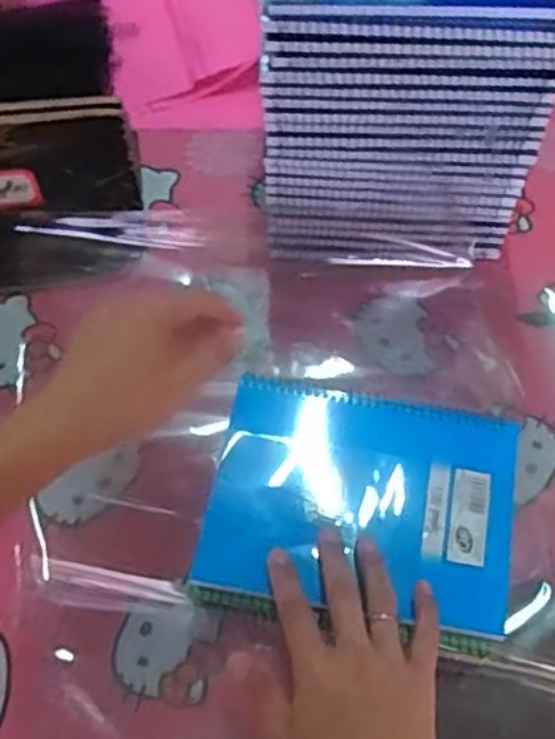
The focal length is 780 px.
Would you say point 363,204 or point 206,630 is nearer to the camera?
point 206,630

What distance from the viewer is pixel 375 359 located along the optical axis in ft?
2.055

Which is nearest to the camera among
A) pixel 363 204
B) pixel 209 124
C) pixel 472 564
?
pixel 472 564

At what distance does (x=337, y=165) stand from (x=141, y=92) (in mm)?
267

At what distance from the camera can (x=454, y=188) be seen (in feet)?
1.964

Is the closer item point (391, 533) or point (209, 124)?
point (391, 533)

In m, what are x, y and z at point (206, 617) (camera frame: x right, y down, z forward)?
(-0.048, 0.171, 0.545)

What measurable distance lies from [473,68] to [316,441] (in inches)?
10.55

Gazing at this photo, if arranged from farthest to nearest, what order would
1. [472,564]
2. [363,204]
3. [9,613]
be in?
1. [363,204]
2. [9,613]
3. [472,564]

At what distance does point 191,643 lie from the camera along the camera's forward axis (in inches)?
21.20

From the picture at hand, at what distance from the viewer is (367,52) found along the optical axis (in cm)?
49.6

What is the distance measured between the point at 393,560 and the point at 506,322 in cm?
25.3

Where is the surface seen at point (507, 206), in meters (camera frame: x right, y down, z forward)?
(0.186, -0.131, 0.619)

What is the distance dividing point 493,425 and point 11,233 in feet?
1.458

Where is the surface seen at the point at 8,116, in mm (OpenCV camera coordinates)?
(-199, -188, 597)

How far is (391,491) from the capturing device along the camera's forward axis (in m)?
0.519

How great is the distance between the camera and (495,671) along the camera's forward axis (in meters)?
0.525

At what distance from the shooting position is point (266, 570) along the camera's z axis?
0.497 metres

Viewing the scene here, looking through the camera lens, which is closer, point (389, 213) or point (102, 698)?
point (102, 698)

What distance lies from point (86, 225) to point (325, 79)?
26.6 cm

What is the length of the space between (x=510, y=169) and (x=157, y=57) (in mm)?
387

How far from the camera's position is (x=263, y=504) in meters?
0.508

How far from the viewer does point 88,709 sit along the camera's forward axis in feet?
1.709
